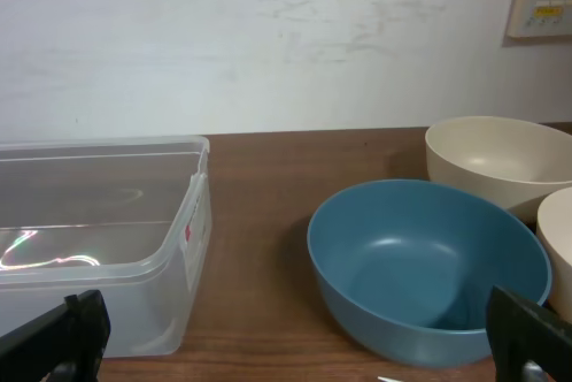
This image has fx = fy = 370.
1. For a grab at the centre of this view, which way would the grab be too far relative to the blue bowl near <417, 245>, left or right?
left
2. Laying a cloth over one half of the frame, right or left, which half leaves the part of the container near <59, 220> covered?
left
